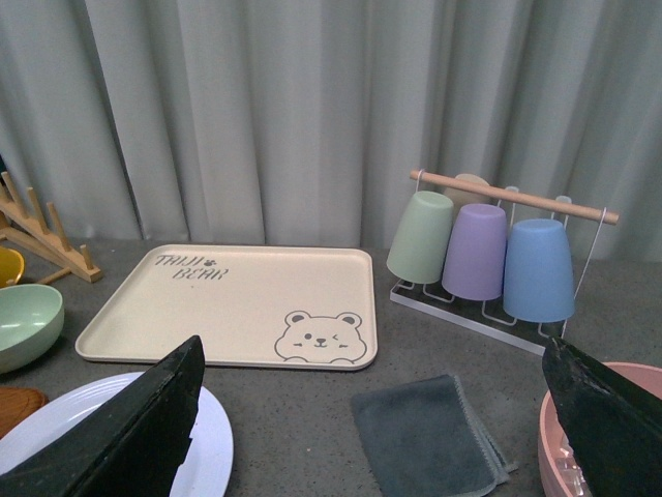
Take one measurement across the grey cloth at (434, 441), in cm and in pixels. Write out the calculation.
Real span ≈ 12.2 cm
Edge pixels: (366, 457), (487, 430)
Apparent span = sqrt((487 - 366)^2 + (457 - 430)^2) = 124 px
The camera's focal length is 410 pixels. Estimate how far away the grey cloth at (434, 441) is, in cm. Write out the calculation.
Distance from the camera = focal length * real span / apparent span = 410 * 12.2 / 124 = 40.3 cm
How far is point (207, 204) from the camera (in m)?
0.71
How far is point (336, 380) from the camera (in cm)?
47.1
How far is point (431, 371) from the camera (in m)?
0.48
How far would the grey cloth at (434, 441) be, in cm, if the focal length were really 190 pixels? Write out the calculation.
Distance from the camera = focal length * real span / apparent span = 190 * 12.2 / 124 = 18.7 cm
